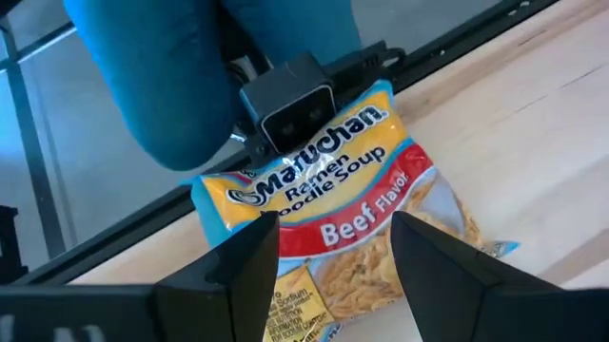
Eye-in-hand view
The packet @ (363, 175) sits 0.043 meters from the gripper's fingertips.
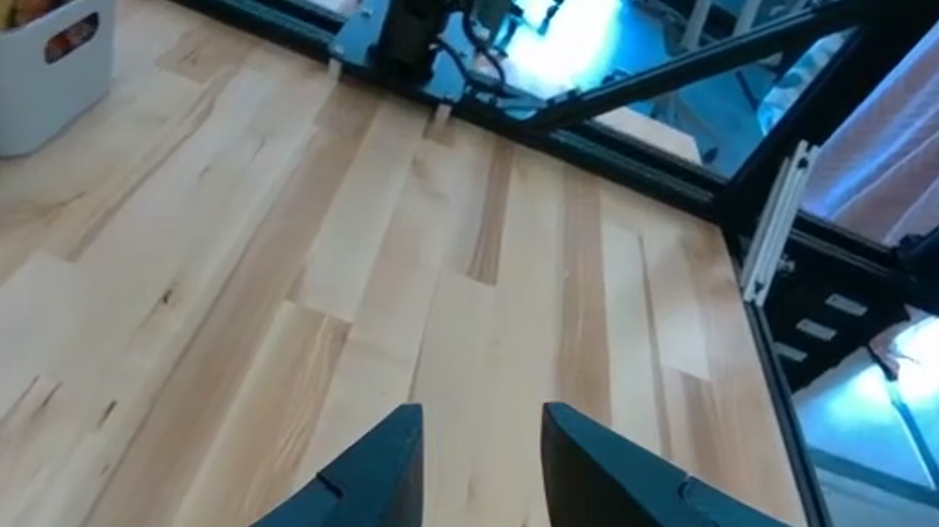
The grey bin @ (32, 94) sits 0.363 meters from the gripper's fingertips.
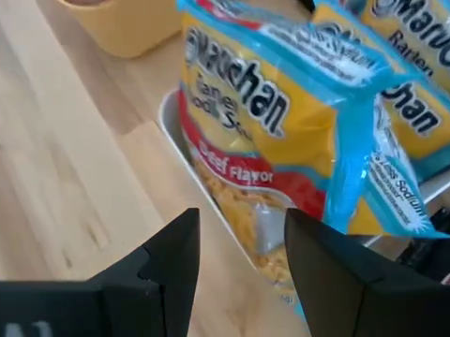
The packet @ (439, 131) sits 0.125 meters from the gripper's fingertips.
